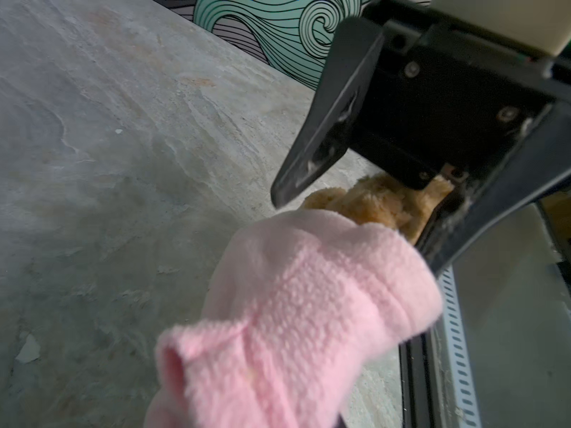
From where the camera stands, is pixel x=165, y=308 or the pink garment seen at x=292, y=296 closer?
the pink garment seen at x=292, y=296

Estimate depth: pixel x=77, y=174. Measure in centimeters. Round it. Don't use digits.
twenty-seven centimetres

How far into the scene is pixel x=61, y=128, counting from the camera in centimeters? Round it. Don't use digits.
twenty-nine centimetres

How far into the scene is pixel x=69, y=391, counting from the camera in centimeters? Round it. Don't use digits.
nineteen centimetres

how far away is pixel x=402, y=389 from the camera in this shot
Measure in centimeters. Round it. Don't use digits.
thirty-one centimetres

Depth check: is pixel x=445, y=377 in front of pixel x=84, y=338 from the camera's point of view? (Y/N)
N

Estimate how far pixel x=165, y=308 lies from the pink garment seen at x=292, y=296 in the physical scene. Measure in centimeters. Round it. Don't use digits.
twenty-four centimetres

